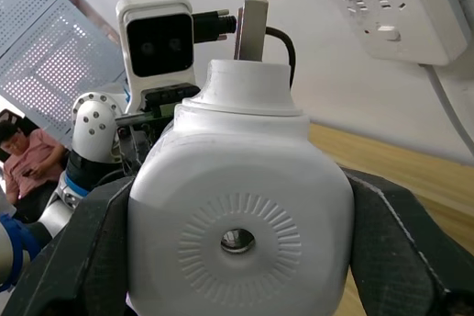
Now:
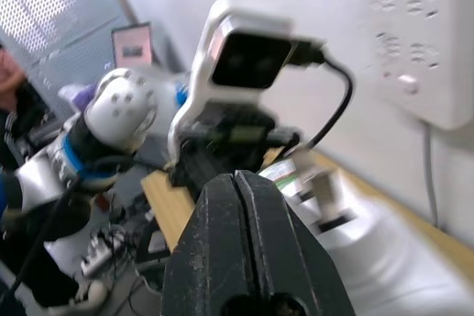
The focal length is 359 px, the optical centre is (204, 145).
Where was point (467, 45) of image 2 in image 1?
out of view
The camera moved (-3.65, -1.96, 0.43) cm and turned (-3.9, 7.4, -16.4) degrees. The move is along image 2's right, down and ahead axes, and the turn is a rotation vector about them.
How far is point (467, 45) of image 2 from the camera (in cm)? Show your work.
In image 1: out of view, so can't triangulate
Depth ~ 23.1 cm
